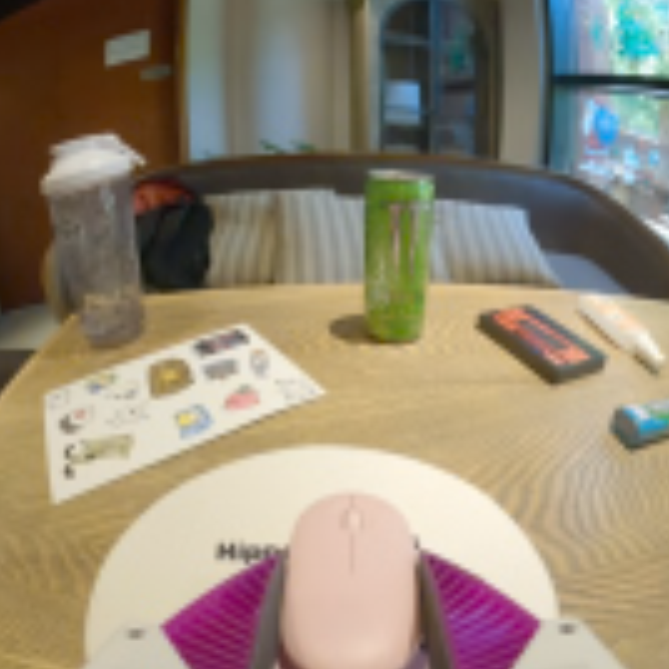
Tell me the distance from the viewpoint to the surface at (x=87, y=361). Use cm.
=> Estimated at 39.4 cm.
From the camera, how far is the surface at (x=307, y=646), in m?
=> Around 0.107 m.
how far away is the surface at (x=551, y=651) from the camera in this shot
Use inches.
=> Depth: 2.8 in.
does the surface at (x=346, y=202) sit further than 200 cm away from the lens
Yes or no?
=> no
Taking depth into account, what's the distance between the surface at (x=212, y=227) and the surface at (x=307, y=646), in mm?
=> Approximately 1337 mm.
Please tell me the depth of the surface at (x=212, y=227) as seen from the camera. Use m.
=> About 1.314 m.
